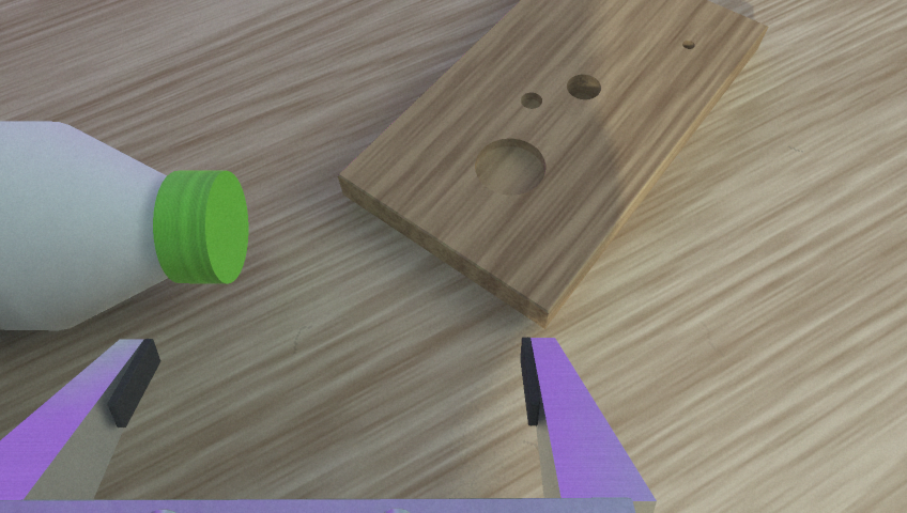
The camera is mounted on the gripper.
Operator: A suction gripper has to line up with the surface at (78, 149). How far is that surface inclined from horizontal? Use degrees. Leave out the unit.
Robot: 40
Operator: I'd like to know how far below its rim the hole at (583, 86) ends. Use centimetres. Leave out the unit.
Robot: 0.9
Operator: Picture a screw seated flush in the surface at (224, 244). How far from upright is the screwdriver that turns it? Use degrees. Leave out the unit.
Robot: 90
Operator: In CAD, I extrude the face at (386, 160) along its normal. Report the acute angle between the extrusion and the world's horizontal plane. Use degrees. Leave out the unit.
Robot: 90
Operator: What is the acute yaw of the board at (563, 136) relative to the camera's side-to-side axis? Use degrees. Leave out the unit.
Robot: 52
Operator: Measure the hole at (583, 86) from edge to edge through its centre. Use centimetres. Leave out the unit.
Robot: 1.1
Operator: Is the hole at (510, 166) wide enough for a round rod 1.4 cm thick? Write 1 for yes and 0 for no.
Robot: 1
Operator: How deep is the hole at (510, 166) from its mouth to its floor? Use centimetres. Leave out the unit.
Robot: 0.4
